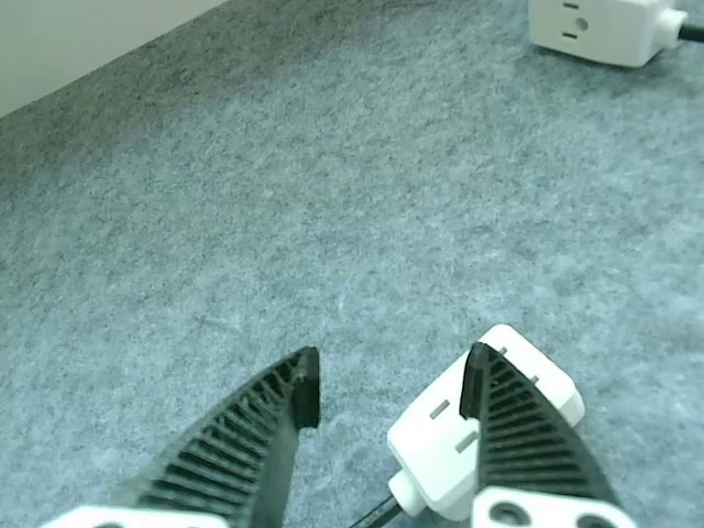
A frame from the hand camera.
Question: Which one is closer up, the spot at pixel column 9, row 91 or the spot at pixel column 504, row 345?
Answer: the spot at pixel column 504, row 345

Question: At what distance from the camera does the spot at pixel column 629, row 352 appear?
Answer: approximately 5.6 in

Question: Checking: how far is the outlet socket located at column 436, row 433 from the spot at pixel column 547, row 211?
Answer: approximately 3.4 in

Question: Along the viewing direction, how far away is the outlet socket located at column 436, row 433?
Answer: approximately 5.3 in

Question: Check: the spot at pixel column 158, row 337 nearer than 3.7 in to camera? Write 1 for yes and 0 for no.
Answer: 0

Question: Depth reading at the spot at pixel column 547, row 211?
Answer: approximately 6.8 in

Question: distance from camera to the spot at pixel column 42, row 272?
Answer: approximately 12.1 in

Question: i need the depth for the spot at pixel column 385, row 242
Answer: approximately 7.8 in

